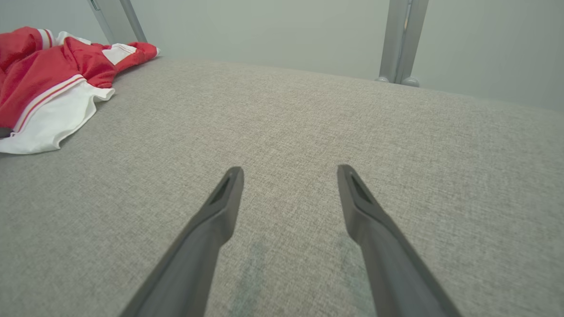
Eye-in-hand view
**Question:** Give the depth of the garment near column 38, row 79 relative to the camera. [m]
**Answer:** 0.289 metres

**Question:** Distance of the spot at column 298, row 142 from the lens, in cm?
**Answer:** 19.7 centimetres

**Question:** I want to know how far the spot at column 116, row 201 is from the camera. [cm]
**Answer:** 17.1 centimetres

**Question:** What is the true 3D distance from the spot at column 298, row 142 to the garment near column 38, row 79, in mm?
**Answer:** 355 millimetres

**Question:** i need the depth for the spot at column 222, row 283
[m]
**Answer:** 0.121 metres

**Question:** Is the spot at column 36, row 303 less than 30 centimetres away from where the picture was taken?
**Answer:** Yes

